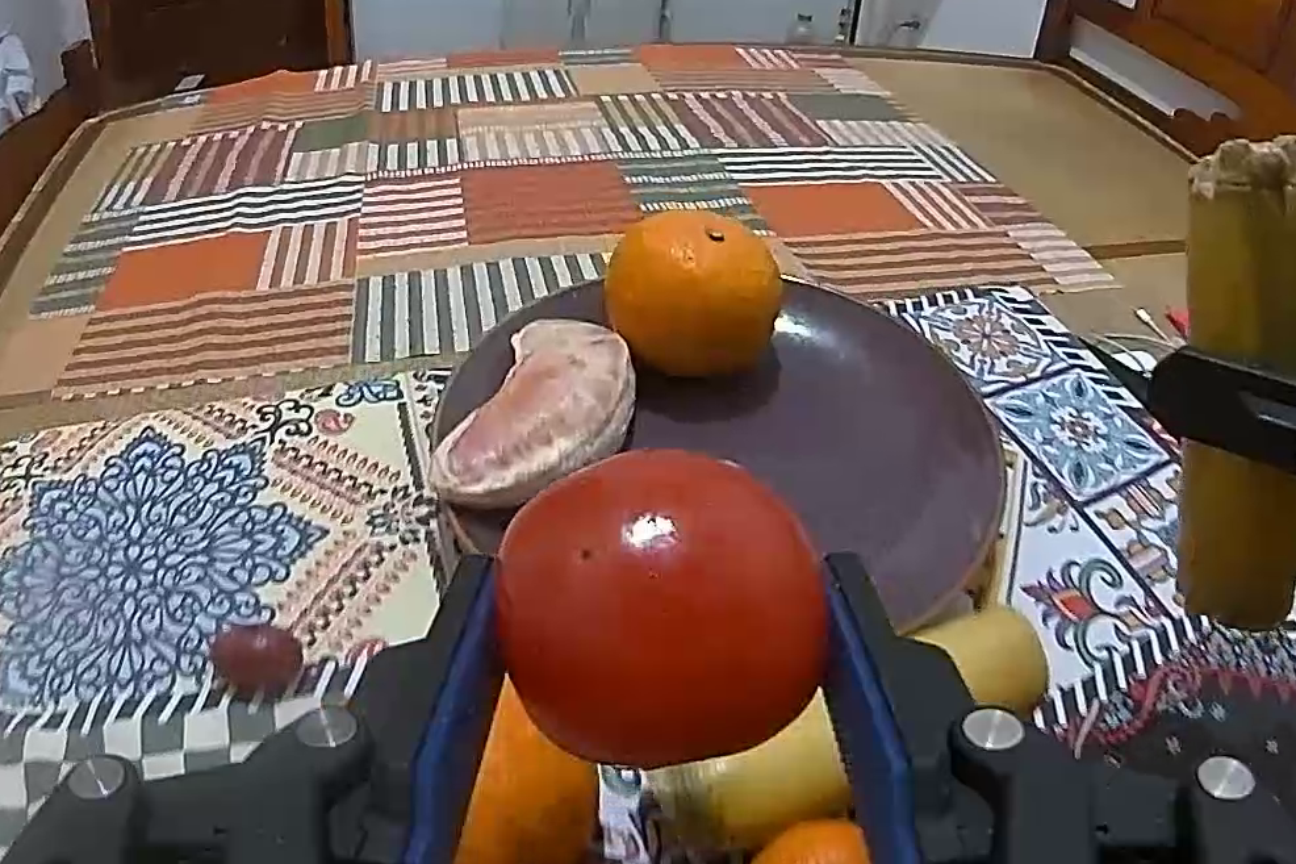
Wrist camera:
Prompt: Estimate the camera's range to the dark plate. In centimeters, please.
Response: About 28.7 cm from the camera.

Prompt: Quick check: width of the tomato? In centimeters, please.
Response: Just about 4.3 cm.

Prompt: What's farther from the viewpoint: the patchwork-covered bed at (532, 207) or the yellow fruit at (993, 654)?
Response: I think the patchwork-covered bed.

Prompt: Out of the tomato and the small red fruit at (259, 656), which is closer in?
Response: Should be the tomato.

